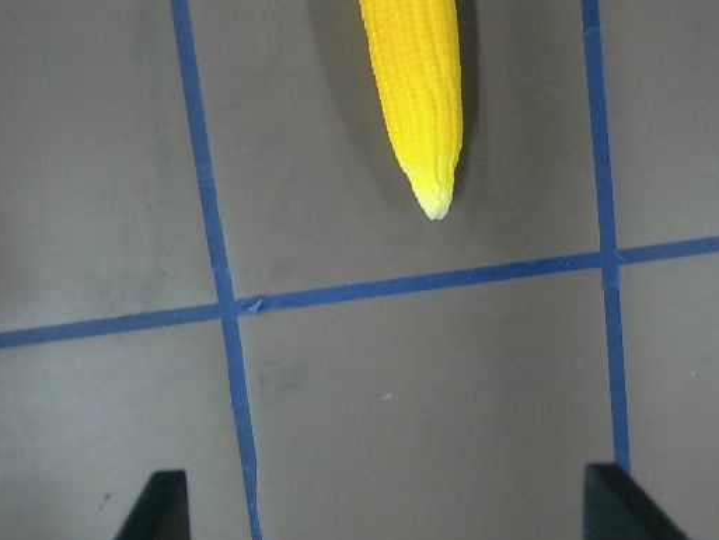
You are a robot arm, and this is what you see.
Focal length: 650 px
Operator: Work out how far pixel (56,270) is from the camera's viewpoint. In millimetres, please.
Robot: 390
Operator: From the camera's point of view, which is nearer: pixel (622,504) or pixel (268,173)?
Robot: pixel (622,504)
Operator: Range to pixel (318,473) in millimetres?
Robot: 424
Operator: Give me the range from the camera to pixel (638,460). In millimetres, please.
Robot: 435
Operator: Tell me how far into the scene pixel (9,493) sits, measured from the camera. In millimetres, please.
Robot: 413
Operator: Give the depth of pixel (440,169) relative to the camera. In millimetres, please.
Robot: 360
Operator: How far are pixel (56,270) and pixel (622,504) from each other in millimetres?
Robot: 354
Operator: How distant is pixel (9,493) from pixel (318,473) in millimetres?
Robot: 199
